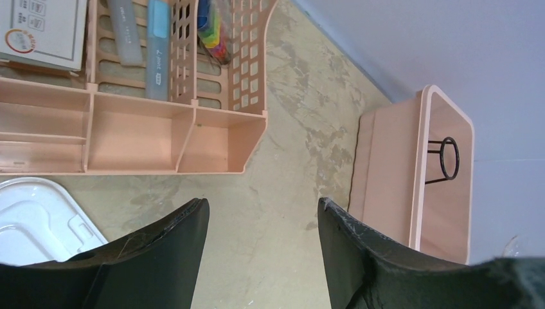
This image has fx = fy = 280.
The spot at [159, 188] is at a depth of 31.5 centimetres.
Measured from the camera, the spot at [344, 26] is 50.0 centimetres away.
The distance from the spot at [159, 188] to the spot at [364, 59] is 46.6 centimetres.
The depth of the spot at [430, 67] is 53.2 centimetres.
